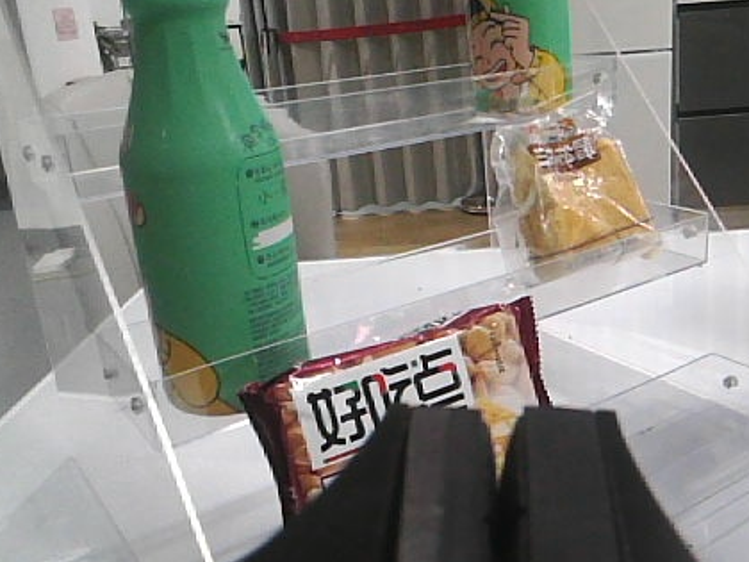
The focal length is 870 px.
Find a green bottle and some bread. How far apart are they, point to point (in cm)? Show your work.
Green bottle: at (207, 188), depth: about 34.9 cm
Bread: at (576, 190), depth: about 50.6 cm
Offset across the image: about 16.1 cm
Depth offset = 50.6 - 34.9 = 15.7 cm
Total distance = sqrt(offset across the image^2 + depth offset^2) = sqrt(16.1^2 + 15.7^2) = 22.5 cm
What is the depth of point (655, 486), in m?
0.49
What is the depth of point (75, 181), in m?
0.40
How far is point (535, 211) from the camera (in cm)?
50.3
